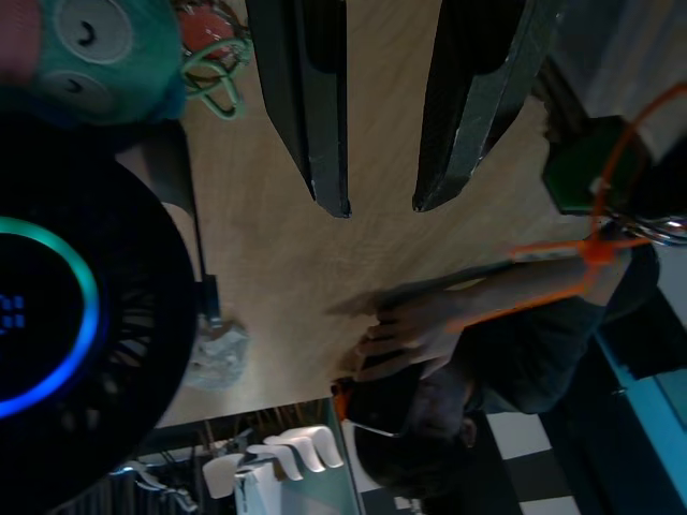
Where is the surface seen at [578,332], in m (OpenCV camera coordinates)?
(0.358, 0.103, 0.657)

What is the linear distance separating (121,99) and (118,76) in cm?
1.1

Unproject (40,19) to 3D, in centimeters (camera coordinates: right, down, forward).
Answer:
(-10.0, -8.1, 14.2)

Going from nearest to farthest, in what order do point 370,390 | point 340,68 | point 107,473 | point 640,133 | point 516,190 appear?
point 340,68 → point 640,133 → point 107,473 → point 516,190 → point 370,390

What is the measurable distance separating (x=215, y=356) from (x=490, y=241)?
371 millimetres

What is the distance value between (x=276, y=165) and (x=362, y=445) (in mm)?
579

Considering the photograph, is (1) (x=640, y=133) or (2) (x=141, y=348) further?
(2) (x=141, y=348)

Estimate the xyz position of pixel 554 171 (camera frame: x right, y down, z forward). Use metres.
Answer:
(0.050, -0.022, 0.102)

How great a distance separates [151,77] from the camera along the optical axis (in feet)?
0.559

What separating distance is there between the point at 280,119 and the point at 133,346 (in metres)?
0.122

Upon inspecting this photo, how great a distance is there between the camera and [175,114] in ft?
0.619

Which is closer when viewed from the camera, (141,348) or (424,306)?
(141,348)

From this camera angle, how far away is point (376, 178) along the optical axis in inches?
12.97

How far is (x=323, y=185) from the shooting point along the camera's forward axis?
0.090m

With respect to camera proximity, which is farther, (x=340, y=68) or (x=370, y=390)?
(x=370, y=390)

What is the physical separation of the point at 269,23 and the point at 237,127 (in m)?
0.200

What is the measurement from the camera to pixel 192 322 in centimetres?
16.8

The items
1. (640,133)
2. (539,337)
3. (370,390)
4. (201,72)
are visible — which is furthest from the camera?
(539,337)

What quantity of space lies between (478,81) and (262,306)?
446 millimetres

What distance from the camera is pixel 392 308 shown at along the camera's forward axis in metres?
0.598

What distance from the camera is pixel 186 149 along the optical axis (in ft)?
0.724

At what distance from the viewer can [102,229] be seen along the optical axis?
0.537ft

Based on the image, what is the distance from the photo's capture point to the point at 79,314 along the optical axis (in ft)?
0.525
